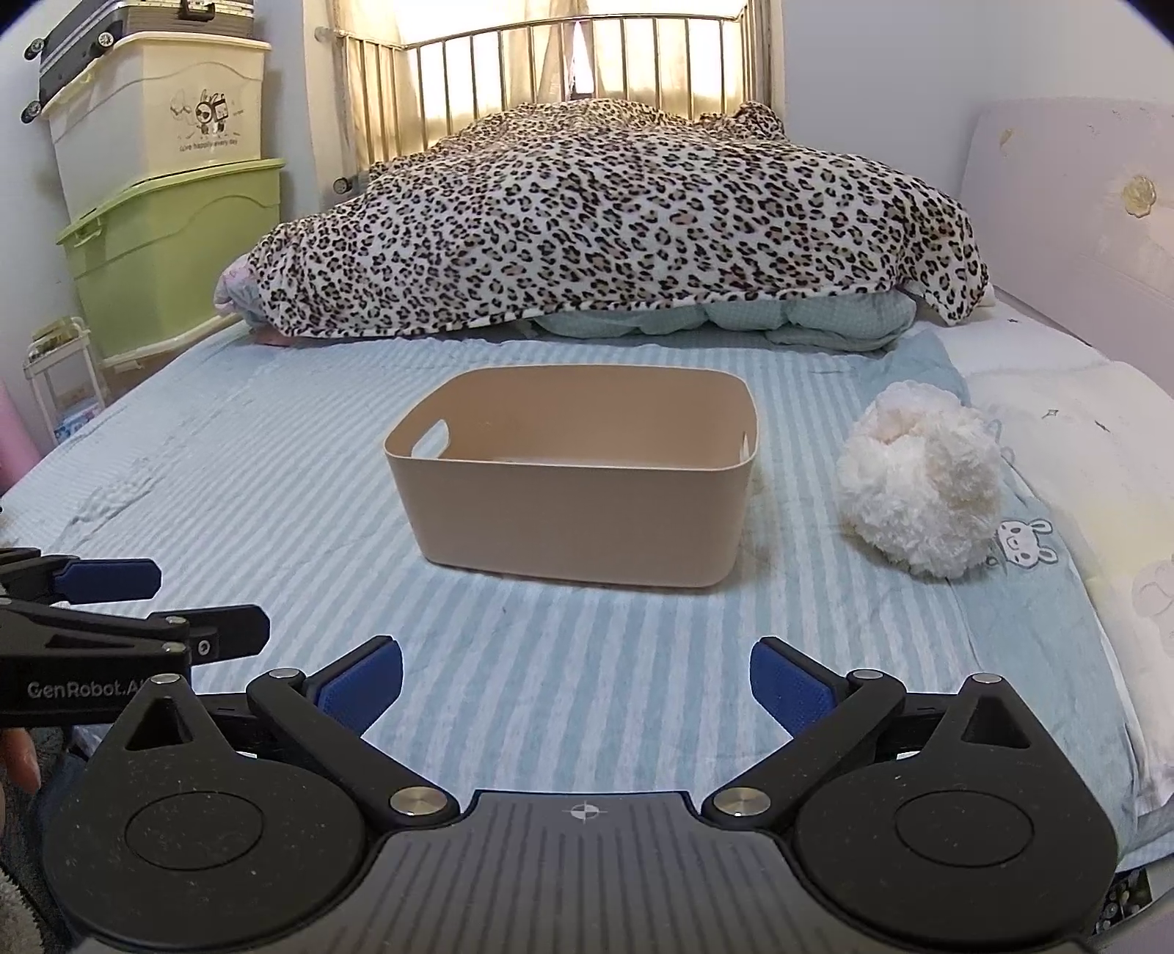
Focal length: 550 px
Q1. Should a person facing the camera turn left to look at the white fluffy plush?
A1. yes

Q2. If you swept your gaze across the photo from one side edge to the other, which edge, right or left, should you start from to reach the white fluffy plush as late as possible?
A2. left

